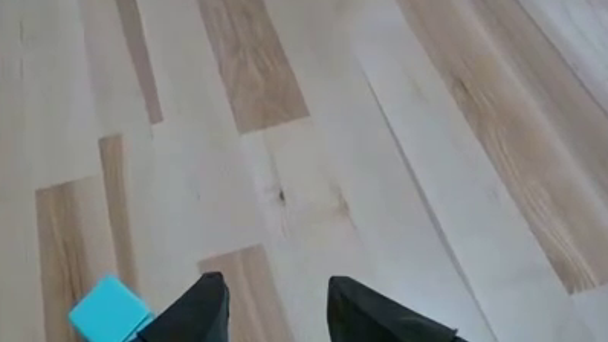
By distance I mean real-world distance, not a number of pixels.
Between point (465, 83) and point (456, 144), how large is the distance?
48mm

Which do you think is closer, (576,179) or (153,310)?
(153,310)

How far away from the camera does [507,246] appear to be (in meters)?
0.28

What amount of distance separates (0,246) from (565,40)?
0.38 m

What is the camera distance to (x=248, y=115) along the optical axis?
1.052 ft

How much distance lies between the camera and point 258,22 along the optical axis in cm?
36.5

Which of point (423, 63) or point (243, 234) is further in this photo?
point (423, 63)

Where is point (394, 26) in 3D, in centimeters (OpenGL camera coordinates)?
(6.1, 9.9, -36.1)

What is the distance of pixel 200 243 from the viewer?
27.3 centimetres

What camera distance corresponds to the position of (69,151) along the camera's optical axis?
0.30 meters

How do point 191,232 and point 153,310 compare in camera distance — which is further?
point 191,232

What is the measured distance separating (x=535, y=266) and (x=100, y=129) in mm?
269

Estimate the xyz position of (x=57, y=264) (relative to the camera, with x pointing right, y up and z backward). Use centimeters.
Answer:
(-14.1, -5.3, -26.4)

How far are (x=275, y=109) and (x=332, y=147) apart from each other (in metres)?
0.05

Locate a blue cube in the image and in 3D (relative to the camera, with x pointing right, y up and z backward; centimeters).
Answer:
(110, 313), at (-9.1, -6.7, -21.8)

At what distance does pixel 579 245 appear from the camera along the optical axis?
27.7 cm

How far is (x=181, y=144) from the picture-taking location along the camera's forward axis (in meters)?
0.31

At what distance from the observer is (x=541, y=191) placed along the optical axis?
0.963 feet
